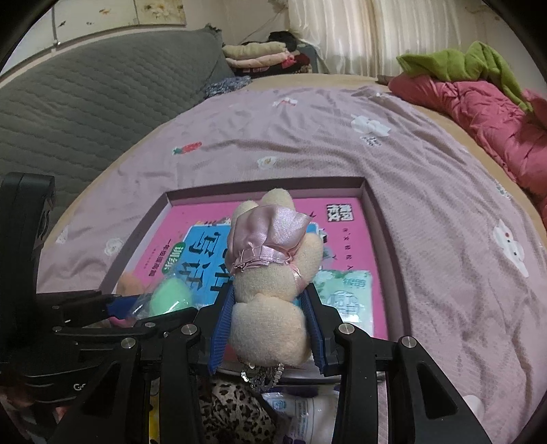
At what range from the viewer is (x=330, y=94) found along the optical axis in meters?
0.60

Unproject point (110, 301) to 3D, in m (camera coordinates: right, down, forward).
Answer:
(-0.130, 0.055, 0.130)

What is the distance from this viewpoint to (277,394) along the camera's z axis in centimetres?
10.2

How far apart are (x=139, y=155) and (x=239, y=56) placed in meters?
1.40

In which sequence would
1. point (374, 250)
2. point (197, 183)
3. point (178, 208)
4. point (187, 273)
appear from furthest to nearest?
point (197, 183), point (178, 208), point (187, 273), point (374, 250)

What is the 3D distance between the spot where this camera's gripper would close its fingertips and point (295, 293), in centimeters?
2.7

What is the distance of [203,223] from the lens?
0.898 ft

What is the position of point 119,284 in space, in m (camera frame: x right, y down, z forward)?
(-0.148, 0.049, 0.165)

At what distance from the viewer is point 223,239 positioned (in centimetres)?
24.4

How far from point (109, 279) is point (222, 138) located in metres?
0.38

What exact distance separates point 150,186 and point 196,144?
0.16 m

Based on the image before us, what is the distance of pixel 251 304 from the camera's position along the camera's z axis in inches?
3.89

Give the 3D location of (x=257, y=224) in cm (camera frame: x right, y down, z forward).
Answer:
(-0.7, -0.5, 11.8)

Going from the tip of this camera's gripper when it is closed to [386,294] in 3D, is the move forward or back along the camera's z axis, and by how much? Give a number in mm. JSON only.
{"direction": "forward", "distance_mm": 26}

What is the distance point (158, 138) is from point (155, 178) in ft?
0.93

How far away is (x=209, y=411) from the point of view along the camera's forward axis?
102 mm

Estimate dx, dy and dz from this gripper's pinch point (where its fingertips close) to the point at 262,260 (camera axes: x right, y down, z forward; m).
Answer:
(-0.005, -0.023, -0.021)

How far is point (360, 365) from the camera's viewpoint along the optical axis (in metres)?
0.05

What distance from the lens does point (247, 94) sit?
0.74m

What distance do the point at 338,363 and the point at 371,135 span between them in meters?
0.42

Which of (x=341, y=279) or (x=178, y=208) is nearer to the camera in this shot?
(x=341, y=279)

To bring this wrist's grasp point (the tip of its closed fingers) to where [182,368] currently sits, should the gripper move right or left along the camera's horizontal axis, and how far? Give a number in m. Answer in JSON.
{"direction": "left", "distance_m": 0.029}

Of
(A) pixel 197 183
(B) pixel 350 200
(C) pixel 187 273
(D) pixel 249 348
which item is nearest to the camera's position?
(D) pixel 249 348

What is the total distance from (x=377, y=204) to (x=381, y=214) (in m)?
0.02

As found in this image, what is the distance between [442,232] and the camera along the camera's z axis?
0.19 meters

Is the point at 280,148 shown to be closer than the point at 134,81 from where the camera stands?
Yes

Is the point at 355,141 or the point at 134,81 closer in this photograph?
the point at 355,141
